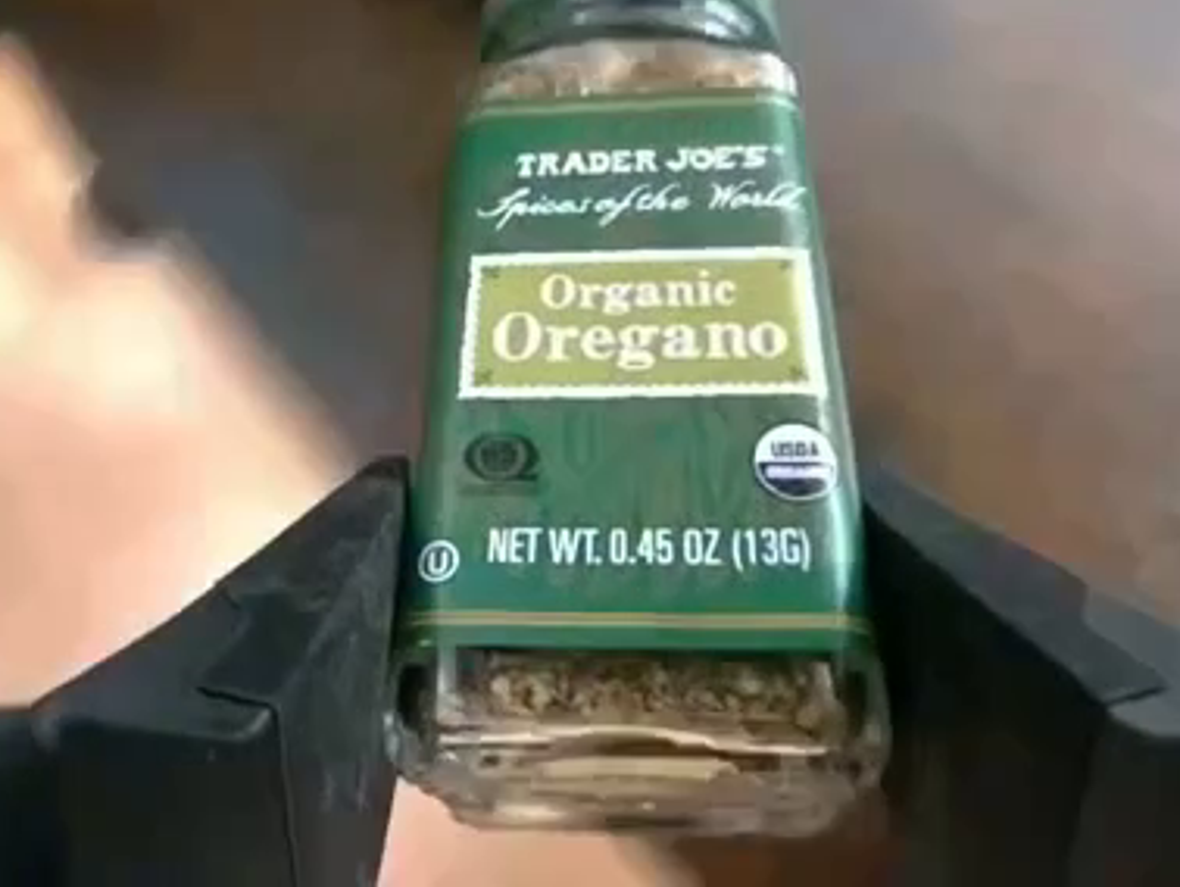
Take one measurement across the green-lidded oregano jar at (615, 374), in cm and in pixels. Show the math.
Actual size ≈ 4.0 cm
Opposite edges: (429, 374), (841, 374)
Apparent size = 841 - 429 = 412 px
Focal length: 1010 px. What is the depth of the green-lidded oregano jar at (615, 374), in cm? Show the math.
Depth = focal length · actual size / apparent size = 1010 · 4.0 / 412 = 9.8 cm
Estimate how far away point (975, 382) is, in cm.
14.7
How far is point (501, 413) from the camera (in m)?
0.10
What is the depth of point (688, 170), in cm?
10.8
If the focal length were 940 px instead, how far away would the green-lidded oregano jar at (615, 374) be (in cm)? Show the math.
Depth = focal length · actual size / apparent size = 940 · 4.0 / 412 = 9.1 cm
